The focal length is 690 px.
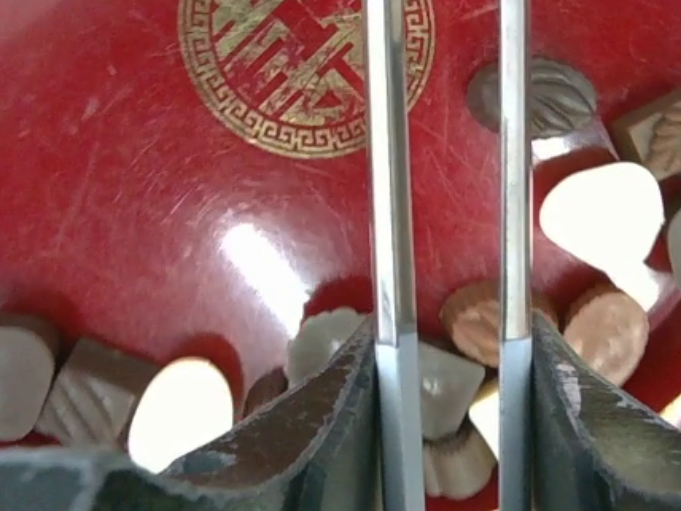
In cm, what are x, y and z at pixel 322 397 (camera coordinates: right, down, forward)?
(-0.2, 2.0, 9.9)

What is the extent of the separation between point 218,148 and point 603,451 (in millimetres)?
155

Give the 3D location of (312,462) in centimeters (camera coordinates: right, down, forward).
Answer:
(-0.3, 2.2, 7.4)

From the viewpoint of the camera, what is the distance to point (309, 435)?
8.5 centimetres

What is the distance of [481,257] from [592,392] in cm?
11.4

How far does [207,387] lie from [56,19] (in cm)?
10.9

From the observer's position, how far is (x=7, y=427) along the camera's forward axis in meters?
0.21

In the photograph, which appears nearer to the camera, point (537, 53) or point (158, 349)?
point (537, 53)

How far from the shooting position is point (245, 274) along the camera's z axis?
0.702ft

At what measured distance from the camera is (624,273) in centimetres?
19.8

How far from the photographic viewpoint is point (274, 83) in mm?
198

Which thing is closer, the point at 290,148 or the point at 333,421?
the point at 333,421

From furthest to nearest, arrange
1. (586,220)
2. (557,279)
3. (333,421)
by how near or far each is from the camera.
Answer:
(557,279) > (586,220) > (333,421)

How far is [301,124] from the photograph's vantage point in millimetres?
201

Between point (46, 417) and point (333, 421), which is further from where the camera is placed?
point (46, 417)

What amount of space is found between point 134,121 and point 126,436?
9.1 centimetres

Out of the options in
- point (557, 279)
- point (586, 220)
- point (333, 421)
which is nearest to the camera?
point (333, 421)

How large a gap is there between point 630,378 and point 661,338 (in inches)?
0.62

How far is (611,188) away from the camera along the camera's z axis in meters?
0.18

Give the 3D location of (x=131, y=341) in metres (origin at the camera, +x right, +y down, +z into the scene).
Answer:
(-0.062, 0.026, 0.222)

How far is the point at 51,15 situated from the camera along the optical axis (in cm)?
20.0

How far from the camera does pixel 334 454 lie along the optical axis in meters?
0.08

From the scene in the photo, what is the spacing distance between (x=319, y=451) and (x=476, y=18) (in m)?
0.15
